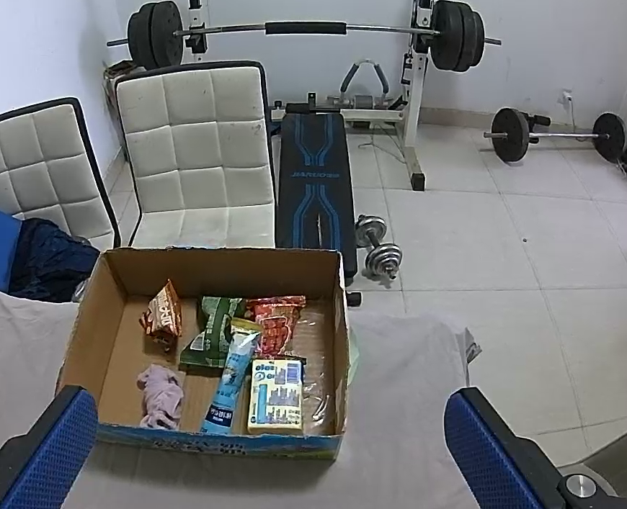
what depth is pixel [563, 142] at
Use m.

2.382 meters

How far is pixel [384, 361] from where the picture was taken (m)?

0.603 meters

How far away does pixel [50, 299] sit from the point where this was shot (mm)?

958 millimeters

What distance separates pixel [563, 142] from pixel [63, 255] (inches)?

105.7 inches

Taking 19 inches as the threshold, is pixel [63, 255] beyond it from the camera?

yes

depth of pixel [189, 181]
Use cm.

119.8 centimeters

